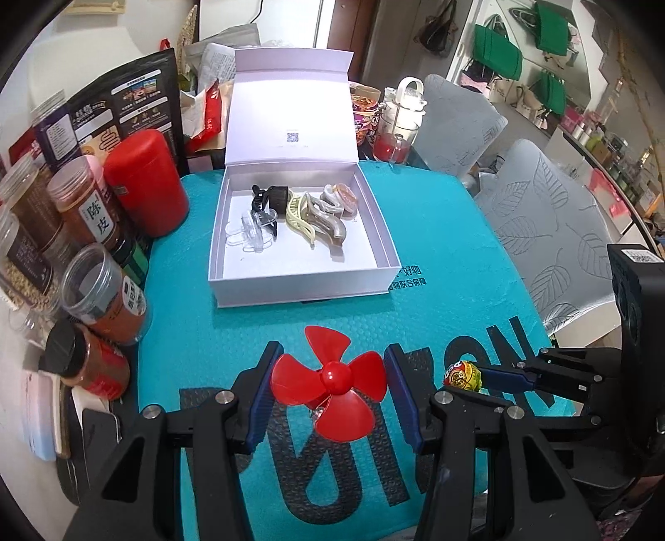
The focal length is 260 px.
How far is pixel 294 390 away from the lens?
0.304ft

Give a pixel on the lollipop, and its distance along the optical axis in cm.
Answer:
[461,374], 14.2 cm

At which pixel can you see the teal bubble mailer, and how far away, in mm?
[437,266], 378 mm

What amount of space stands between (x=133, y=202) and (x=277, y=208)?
21.8 cm

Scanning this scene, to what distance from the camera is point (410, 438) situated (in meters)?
0.07

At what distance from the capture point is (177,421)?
0.216 feet

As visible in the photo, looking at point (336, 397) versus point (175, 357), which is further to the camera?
point (175, 357)

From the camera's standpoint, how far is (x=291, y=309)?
12.05 inches

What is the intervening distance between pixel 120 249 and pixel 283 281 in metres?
0.22

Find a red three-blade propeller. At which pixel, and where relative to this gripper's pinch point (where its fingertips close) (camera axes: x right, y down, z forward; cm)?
[332, 381], offset (0.1, 0.5, -3.4)

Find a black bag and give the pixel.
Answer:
(124,104)

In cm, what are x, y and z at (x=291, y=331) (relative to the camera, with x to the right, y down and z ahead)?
(-4.5, 5.8, 29.1)

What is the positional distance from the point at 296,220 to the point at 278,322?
149 mm

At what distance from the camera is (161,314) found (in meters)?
0.27

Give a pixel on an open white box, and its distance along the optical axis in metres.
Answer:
(299,291), 0.295 metres

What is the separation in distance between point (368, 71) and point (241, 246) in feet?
12.63

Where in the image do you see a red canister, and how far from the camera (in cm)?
[145, 183], 25.4 cm

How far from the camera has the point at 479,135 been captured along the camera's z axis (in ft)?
1.97

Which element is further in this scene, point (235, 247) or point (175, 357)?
point (235, 247)

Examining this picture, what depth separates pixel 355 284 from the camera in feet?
1.01

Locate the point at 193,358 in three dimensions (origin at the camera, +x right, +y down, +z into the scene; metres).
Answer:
(-0.159, 0.087, 0.254)

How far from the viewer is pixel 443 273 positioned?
1.223 ft

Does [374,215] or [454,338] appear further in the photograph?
[374,215]
